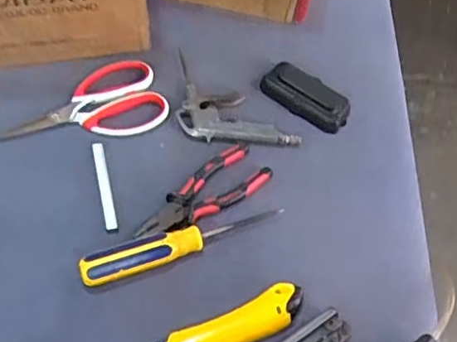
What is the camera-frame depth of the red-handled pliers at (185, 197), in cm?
58.5
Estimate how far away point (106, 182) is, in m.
0.583
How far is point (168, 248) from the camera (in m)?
0.530
